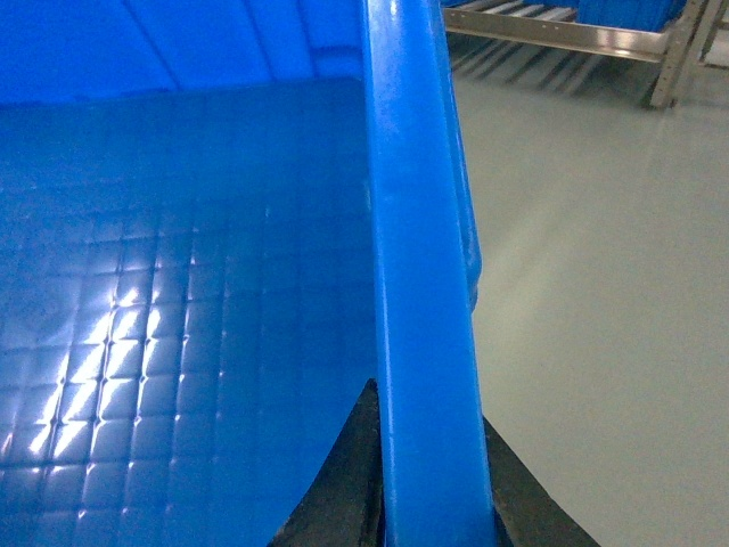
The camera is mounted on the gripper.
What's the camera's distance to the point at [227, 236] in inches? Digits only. 10.2
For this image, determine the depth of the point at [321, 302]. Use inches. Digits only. 9.4
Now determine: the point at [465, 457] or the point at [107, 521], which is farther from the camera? point at [107, 521]
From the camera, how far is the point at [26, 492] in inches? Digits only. 8.7
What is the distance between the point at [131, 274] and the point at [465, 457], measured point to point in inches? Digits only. 9.7
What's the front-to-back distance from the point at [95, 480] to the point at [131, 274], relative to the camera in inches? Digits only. 1.6
